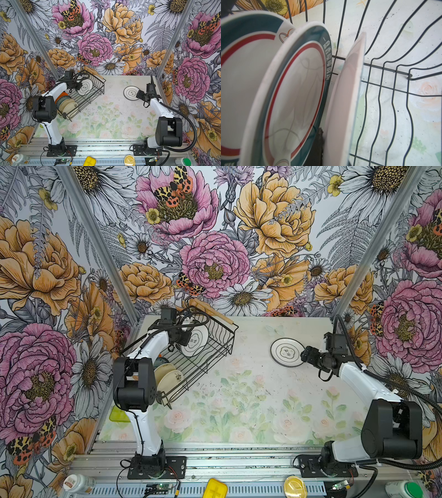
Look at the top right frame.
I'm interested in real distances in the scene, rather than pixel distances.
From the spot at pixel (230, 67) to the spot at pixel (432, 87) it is 34.4 cm.
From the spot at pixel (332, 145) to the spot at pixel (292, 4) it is 30.6 cm.
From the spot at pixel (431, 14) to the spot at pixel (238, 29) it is 41.1 cm.
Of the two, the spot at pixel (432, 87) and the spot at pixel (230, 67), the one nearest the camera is the spot at pixel (230, 67).
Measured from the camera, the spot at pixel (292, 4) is 23.7 cm away.
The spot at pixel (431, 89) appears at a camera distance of 22.4 cm.
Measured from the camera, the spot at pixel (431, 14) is 26.0 cm away.
